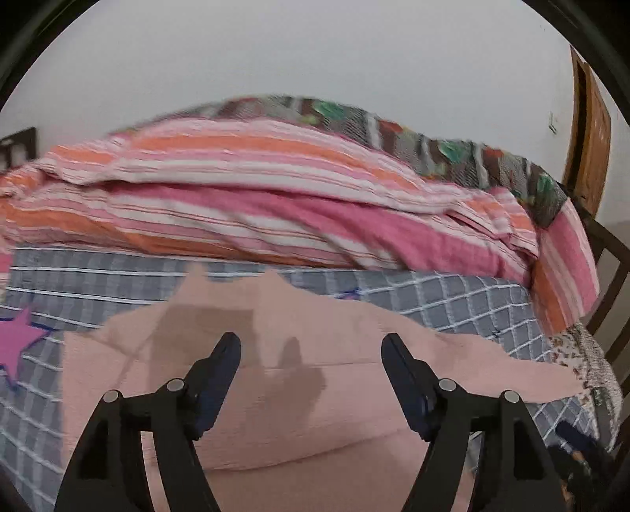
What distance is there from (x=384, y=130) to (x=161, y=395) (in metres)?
0.509

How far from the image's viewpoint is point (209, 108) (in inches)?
13.16

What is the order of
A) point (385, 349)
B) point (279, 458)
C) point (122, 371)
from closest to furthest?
point (385, 349), point (279, 458), point (122, 371)

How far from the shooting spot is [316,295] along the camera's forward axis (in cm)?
29.8

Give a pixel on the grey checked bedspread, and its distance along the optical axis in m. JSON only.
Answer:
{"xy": [453, 295], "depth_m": 0.318}

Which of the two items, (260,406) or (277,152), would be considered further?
(277,152)

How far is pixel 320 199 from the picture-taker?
299 millimetres

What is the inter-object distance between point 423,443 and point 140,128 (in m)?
0.627

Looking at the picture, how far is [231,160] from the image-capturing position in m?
0.271

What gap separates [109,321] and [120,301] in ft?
0.123

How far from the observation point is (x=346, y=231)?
316 millimetres

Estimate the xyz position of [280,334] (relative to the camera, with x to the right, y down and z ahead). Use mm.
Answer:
(-32, 64, 249)

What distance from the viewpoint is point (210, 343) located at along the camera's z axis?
0.220 m

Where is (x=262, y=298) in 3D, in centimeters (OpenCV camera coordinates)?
(-5.6, 2.8, 27.4)

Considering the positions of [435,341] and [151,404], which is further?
[435,341]

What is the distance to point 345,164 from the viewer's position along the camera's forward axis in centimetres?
31.4

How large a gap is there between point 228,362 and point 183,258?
24.6cm

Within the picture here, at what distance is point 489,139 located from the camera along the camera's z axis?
42.5 cm
